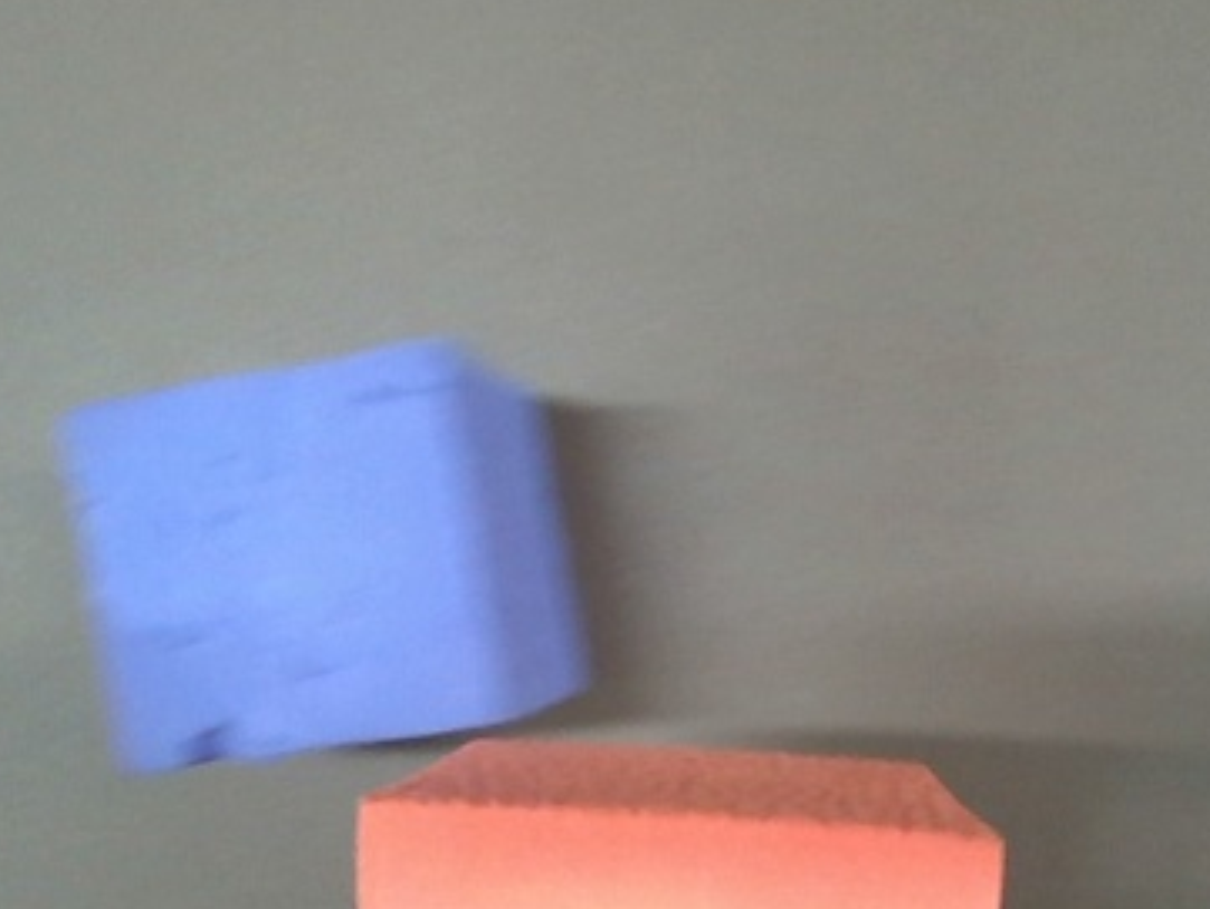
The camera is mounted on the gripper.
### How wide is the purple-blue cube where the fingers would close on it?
5.7 centimetres.

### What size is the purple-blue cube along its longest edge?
8.4 centimetres.

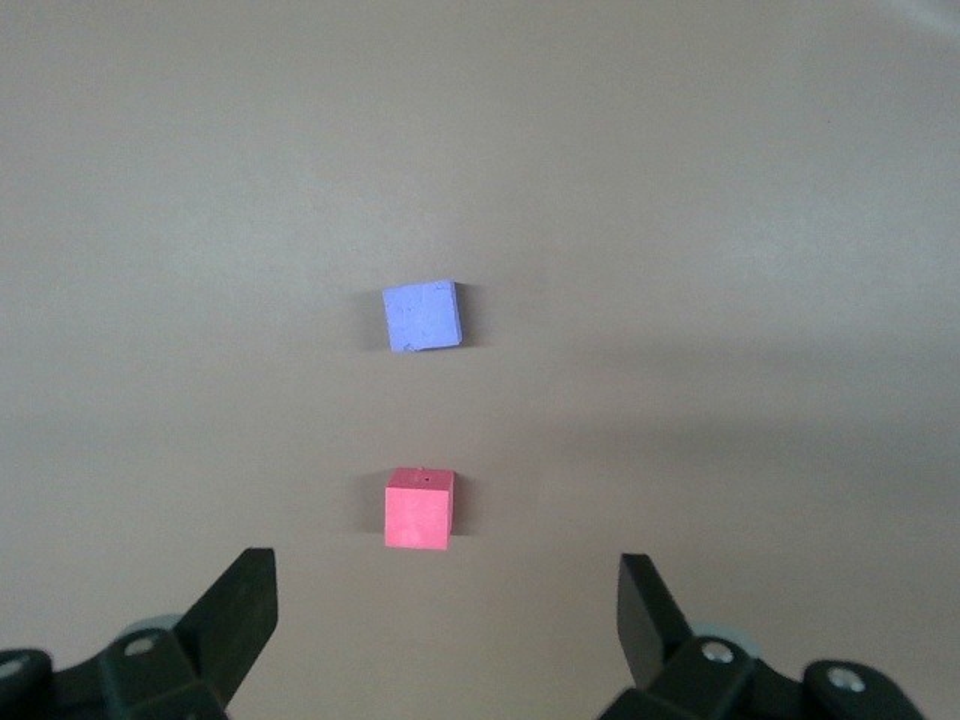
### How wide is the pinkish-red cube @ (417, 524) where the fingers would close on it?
6.2 centimetres.

